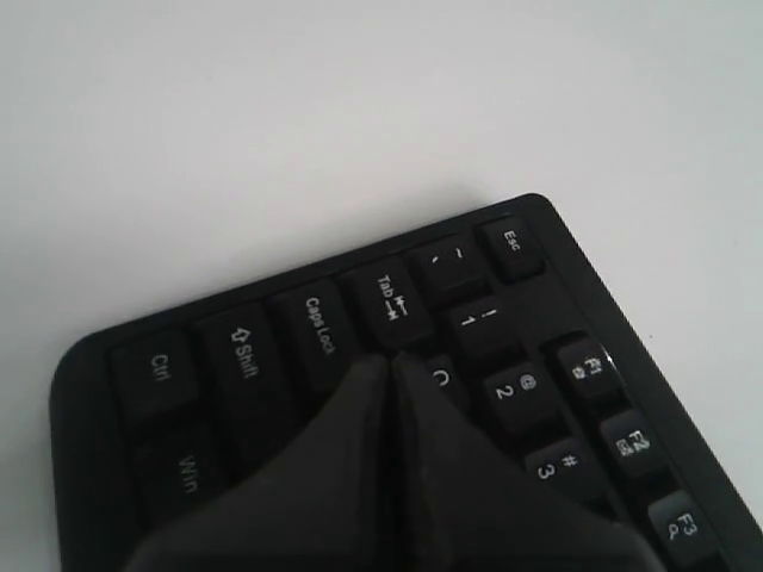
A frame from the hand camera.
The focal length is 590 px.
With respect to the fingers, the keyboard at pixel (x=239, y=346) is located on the left.
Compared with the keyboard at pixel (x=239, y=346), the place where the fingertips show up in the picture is lower.
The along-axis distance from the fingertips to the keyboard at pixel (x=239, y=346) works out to 2.2 centimeters.
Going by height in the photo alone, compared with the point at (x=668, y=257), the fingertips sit lower.
